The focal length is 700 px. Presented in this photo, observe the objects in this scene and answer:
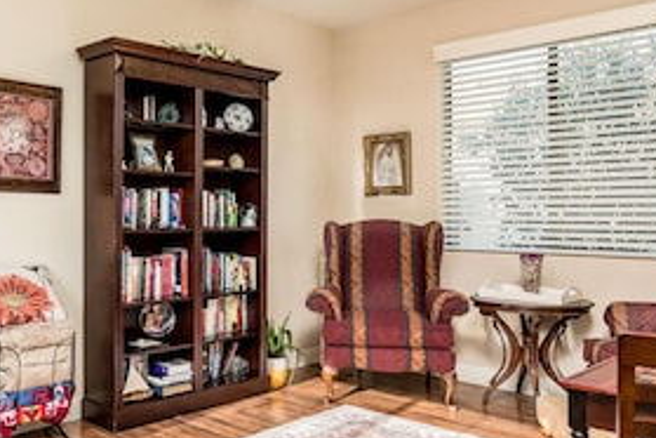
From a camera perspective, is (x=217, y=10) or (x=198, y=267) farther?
(x=217, y=10)

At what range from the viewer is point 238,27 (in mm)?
5080

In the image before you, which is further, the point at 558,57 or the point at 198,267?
the point at 558,57

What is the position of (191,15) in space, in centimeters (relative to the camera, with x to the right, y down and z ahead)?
(-93, -133, 469)

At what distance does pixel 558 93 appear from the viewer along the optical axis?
4982 mm

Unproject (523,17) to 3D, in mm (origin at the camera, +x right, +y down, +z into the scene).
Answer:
(1226, -1297, 5088)

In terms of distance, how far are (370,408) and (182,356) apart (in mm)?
1201

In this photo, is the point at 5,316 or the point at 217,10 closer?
the point at 5,316

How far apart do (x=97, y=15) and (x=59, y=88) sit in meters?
0.55

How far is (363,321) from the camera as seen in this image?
453cm

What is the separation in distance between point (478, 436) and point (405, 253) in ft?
4.87

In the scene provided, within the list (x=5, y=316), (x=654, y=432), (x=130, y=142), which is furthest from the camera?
(x=130, y=142)

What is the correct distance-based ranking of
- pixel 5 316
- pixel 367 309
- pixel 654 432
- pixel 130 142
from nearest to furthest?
pixel 654 432 → pixel 5 316 → pixel 130 142 → pixel 367 309

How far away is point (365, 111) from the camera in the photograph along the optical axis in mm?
5834

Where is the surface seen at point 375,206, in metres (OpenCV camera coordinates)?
(0.33, -0.08, 5.79)

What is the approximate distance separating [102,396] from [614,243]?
3256 mm

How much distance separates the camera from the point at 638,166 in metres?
4.69

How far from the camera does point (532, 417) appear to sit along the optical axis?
434cm

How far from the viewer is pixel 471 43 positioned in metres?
5.25

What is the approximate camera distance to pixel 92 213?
152 inches

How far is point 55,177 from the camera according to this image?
3738 millimetres

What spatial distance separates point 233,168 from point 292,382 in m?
1.61

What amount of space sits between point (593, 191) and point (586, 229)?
9.4 inches
